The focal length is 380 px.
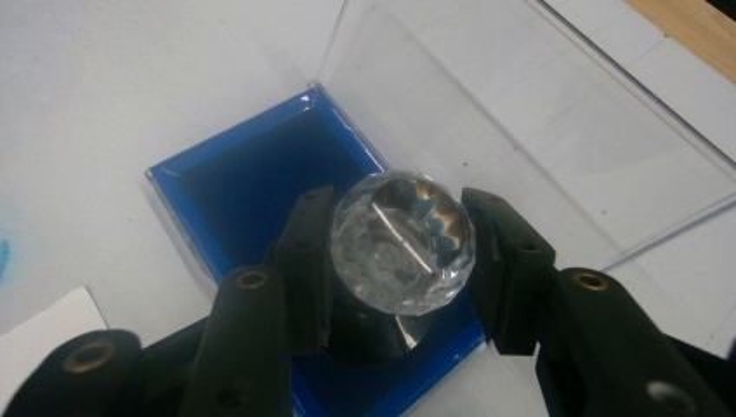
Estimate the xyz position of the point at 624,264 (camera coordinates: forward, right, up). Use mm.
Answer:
(178, 122, -27)

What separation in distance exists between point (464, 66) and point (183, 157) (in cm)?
15.8

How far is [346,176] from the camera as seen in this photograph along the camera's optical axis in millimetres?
164

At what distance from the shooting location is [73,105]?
0.591 feet

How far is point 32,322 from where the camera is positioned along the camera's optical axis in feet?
0.465

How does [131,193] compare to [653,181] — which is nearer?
[131,193]

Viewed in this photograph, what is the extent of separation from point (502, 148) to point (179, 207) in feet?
0.512

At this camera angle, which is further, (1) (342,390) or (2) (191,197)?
(2) (191,197)

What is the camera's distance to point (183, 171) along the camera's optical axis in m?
0.157

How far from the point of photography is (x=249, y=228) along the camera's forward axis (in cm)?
15.1

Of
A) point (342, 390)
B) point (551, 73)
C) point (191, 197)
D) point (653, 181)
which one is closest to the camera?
point (342, 390)

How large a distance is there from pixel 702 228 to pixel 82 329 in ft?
0.936

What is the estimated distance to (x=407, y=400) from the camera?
130 mm

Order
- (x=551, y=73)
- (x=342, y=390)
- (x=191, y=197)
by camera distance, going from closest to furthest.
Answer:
1. (x=342, y=390)
2. (x=191, y=197)
3. (x=551, y=73)

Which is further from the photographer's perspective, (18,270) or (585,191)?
(585,191)

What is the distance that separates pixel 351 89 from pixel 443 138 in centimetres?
5.5

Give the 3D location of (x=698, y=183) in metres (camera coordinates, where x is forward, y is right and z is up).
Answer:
(0.202, 0.179, 0.013)

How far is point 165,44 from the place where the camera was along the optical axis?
0.658 ft

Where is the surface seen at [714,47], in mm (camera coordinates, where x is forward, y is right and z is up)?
(276, 255, 118)

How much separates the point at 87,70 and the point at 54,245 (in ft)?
0.305

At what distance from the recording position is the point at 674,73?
23.4 centimetres

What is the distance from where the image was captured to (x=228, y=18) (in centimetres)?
21.3

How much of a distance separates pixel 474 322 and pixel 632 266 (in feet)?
0.305
